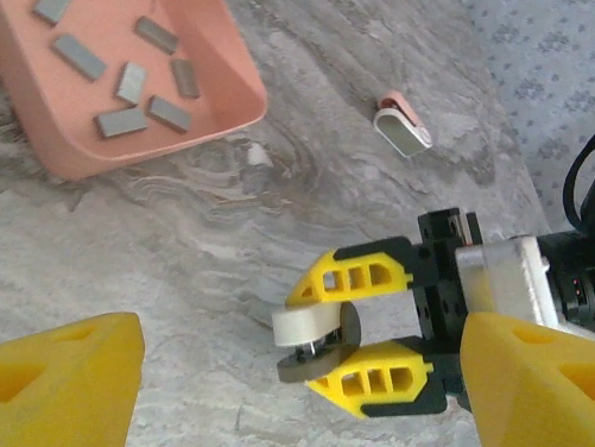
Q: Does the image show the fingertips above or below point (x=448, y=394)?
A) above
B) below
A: A
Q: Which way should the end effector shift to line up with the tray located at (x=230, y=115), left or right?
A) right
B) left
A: B
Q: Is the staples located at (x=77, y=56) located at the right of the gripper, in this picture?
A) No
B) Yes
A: A
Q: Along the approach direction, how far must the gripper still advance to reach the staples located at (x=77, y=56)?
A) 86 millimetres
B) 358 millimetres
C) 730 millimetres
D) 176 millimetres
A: D
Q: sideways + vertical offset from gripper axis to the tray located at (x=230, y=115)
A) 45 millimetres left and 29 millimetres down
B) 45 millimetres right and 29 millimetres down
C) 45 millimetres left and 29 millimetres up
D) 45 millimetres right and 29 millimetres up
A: A
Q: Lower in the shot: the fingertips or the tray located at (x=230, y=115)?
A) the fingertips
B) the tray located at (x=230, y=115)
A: A
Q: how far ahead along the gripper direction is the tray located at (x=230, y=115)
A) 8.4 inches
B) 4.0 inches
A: A
